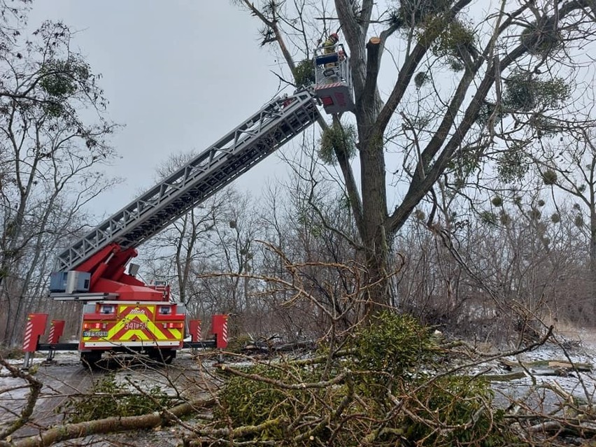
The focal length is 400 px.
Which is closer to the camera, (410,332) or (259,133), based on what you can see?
(410,332)

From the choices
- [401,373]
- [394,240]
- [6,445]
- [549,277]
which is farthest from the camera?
[549,277]

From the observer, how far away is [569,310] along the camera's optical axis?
14.3 meters

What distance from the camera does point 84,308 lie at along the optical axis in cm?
706

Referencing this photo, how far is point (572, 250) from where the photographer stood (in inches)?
539

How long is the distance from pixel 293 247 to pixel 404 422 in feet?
33.5

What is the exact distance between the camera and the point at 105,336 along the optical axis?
22.7ft

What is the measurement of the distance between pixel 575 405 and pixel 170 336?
6152mm

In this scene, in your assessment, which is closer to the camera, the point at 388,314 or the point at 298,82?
the point at 388,314

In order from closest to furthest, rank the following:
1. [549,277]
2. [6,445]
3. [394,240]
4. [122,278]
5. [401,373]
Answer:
[6,445], [401,373], [394,240], [122,278], [549,277]

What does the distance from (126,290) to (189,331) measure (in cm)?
302

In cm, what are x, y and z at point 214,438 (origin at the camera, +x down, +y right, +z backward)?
(121, -47, -224)

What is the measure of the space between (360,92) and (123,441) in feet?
22.2

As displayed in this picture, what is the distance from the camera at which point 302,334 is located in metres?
9.07

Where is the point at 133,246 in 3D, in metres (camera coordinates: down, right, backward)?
(0.49, -3.50, -8.45)

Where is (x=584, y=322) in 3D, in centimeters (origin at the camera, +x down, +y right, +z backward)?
(371, 1079, -1500)

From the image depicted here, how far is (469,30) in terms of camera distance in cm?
569

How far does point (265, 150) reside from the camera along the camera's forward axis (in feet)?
27.0

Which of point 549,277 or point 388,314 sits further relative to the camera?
point 549,277

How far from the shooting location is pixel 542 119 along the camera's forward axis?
18.2ft

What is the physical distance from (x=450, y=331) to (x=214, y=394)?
27.2ft

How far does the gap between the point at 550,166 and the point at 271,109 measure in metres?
4.98

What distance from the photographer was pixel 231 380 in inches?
121
